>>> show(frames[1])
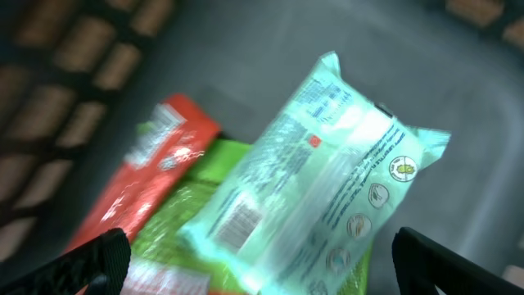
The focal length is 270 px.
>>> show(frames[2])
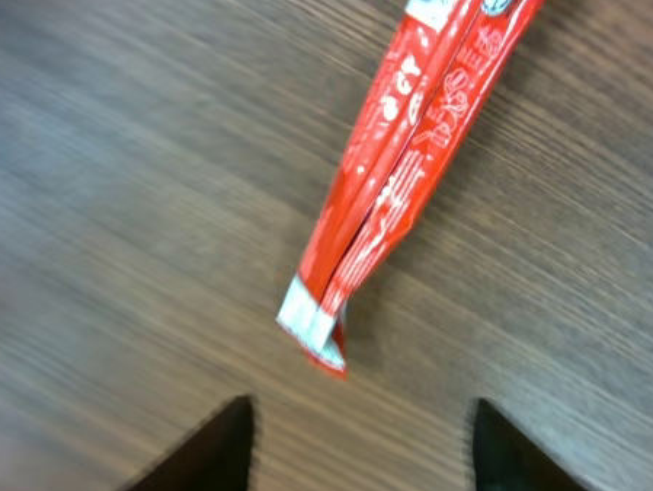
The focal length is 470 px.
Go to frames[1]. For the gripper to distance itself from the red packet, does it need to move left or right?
Right
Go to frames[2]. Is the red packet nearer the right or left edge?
Right
